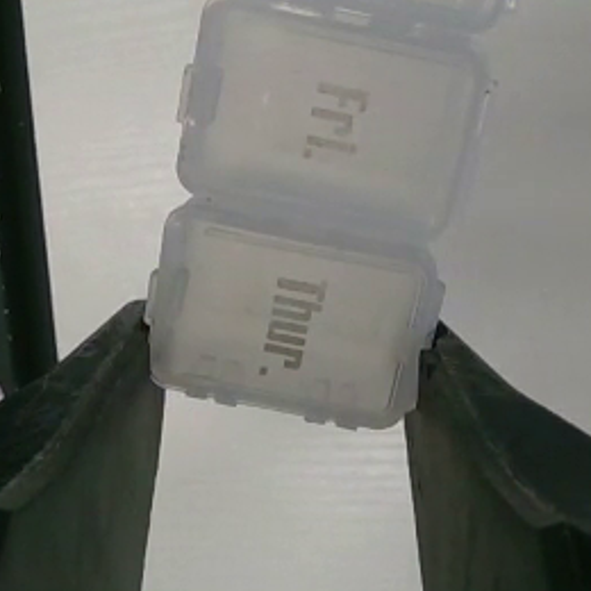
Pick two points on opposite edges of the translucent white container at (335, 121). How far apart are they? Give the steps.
Physical size ≈ 2.7 cm
Edge pixels: (310, 212), (349, 25)
Size in pixels = √((349 − 310)² + (212 − 25)²) = 191 px
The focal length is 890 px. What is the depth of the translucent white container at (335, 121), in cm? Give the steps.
Distance from the camera = focal length × physical size / size in pixels = 890 × 2.7 / 191 = 12.6 cm
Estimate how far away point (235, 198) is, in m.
0.128
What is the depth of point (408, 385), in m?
0.131
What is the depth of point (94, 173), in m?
0.348
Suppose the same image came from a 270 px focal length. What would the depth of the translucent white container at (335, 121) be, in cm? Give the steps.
Distance from the camera = focal length × physical size / size in pixels = 270 × 2.7 / 191 = 3.8 cm
